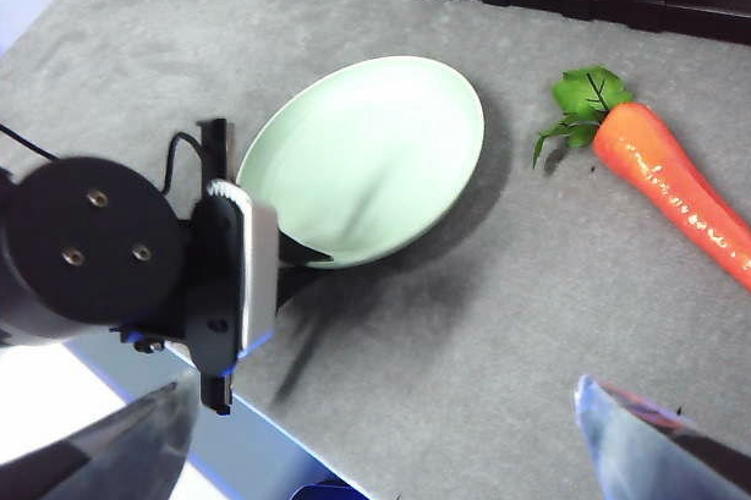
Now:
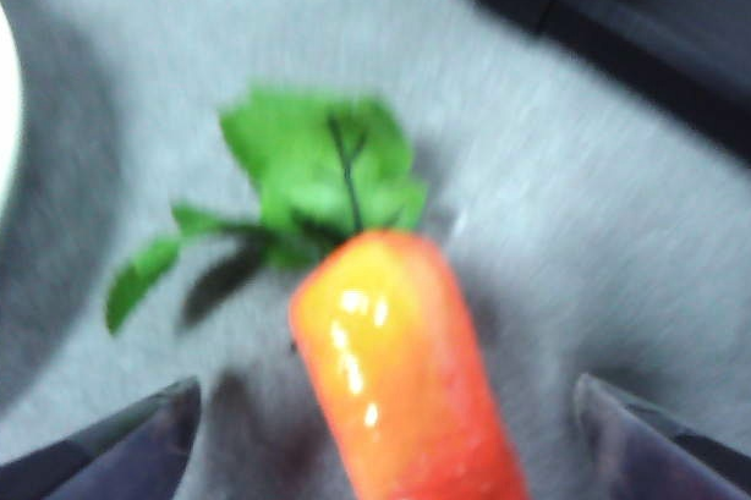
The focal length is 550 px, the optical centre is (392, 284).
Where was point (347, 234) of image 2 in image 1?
[607, 110]
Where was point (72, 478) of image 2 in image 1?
on the gripper
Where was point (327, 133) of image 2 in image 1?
[591, 83]
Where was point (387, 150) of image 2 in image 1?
[614, 82]
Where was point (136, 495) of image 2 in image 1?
on the gripper
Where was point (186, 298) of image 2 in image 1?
[544, 166]
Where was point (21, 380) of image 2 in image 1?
[495, 205]
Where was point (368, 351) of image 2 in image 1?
[629, 133]
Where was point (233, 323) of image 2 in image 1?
[565, 168]
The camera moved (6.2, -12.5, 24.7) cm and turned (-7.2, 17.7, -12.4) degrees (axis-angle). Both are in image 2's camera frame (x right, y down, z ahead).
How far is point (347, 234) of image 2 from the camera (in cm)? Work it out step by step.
Match in image 1: (607, 110)
Lens distortion: small
With the camera's turn undone = (607, 110) rotated by (7.2, -17.7, 12.4) degrees = (471, 79)
Disparity in y = 79 − 234 = -155 px
Pixels from centre = 79 − 284 = -205 px
Depth = (focal length × move down − pixels from centre × move ahead) ÷ disparity = (550 × (-12.5) − (-205) × 24.7) ÷ (-155) = (-6875 − (-5063.5)) ÷ (-155) = -1811.5 ÷ (-155) = 11.7 cm
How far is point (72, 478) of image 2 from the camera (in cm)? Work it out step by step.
Match in image 1: it moves with the camera, so can't triangulate
Estimated depth ≈ 8.4 cm
